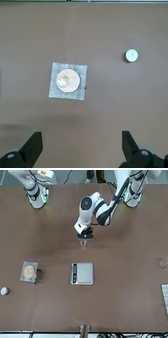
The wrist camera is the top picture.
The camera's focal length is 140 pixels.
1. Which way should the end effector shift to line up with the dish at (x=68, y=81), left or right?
left
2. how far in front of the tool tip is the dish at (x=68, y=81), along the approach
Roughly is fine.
roughly 33 cm
